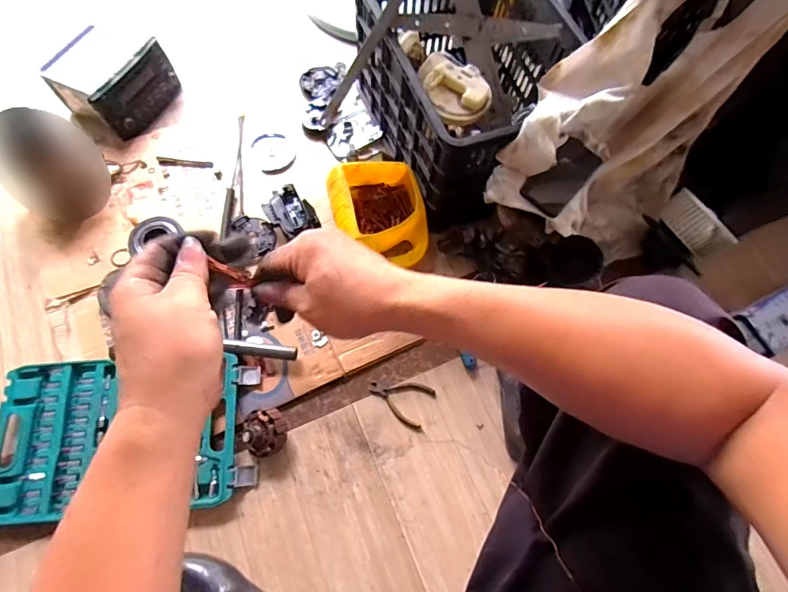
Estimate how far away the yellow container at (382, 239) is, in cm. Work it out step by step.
Opposite edges: (397, 161), (397, 265)
Real size across the view ≈ 20.9 cm
Apparent size = 265 - 161 = 104 px
Focal length ≈ 430 px
Depth = focal length * real size / apparent size = 430 * 20.9 / 104 = 86.4 cm
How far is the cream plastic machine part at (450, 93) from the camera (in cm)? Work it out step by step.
Opposite edges: (431, 53), (476, 121)
Real size across the view ≈ 14.4 cm
Apparent size = sqrt((476 - 431)^2 + (121 - 53)^2) = 82 px
Depth = focal length * real size / apparent size = 430 * 14.4 / 82 = 75.5 cm
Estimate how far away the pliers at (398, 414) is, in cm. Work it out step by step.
Opposite edges: (370, 393), (436, 393)
Real size across the view ≈ 12.4 cm
Apparent size = 436 - 370 = 66 px
Depth = focal length * real size / apparent size = 430 * 12.4 / 66 = 80.8 cm
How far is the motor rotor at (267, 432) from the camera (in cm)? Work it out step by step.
Opposite edges: (263, 410), (263, 457)
Real size across the view ≈ 8.1 cm
Apparent size = 457 - 410 = 47 px
Depth = focal length * real size / apparent size = 430 * 8.1 / 47 = 74.1 cm
